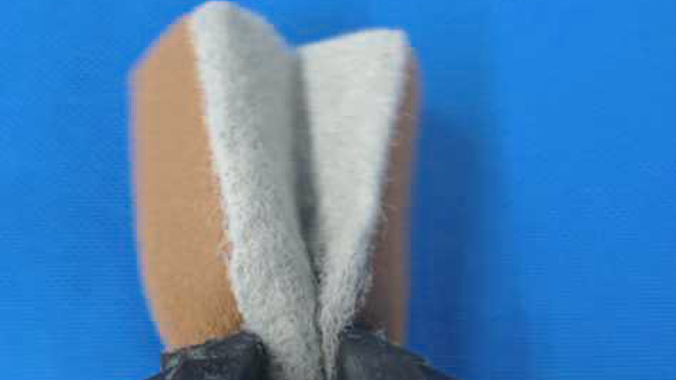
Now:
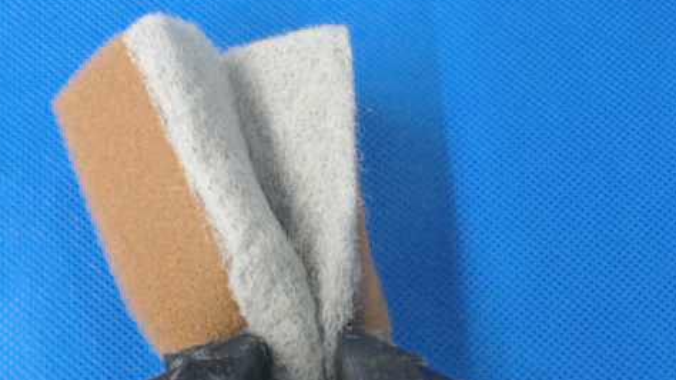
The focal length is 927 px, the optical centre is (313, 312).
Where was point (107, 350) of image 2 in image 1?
out of view
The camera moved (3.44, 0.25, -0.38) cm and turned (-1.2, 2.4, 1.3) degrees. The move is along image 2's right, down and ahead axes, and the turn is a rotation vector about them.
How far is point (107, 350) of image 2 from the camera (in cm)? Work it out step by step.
In image 1: out of view, so can't triangulate
Depth ≈ 18.7 cm
